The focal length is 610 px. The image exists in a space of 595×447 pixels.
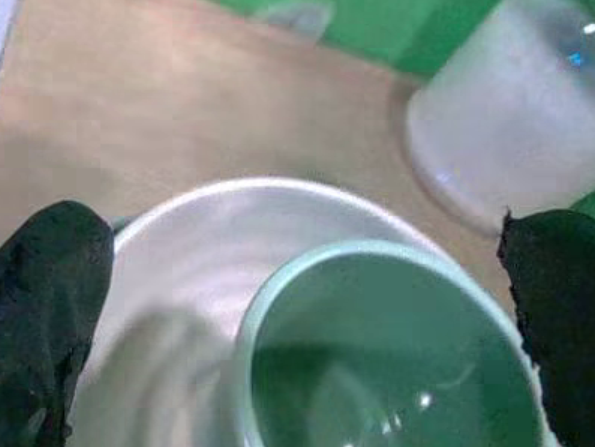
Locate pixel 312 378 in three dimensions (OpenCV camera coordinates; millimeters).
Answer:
(5, 51, 203)

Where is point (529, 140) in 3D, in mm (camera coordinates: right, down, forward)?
(106, -38, 280)

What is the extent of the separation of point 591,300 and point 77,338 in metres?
0.068

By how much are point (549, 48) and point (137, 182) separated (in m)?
0.184

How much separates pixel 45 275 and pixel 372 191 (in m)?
0.241

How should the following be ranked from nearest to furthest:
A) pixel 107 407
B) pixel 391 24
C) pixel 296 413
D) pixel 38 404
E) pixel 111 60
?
pixel 38 404 → pixel 107 407 → pixel 296 413 → pixel 111 60 → pixel 391 24

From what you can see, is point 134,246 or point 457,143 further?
point 457,143

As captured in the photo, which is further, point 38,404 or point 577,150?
point 577,150

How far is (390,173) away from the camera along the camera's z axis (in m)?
0.316

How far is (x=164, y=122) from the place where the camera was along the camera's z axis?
26.6 centimetres

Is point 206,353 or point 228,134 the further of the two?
point 228,134

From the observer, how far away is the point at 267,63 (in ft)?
1.028

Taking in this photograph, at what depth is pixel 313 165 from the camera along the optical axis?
29.4 centimetres

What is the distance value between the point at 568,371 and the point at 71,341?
6.8cm

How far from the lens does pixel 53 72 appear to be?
9.99 inches

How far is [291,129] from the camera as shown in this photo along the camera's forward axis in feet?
0.979

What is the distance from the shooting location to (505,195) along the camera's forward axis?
304 mm

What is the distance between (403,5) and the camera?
1.072 feet

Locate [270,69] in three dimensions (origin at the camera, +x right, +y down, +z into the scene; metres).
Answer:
(-0.014, -0.080, 0.312)

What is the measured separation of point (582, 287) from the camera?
3.21 inches

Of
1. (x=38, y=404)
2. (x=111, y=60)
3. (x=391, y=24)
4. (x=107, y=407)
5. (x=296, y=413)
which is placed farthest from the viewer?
(x=391, y=24)

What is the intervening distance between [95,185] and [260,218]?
0.083m

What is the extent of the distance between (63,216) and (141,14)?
0.232 metres
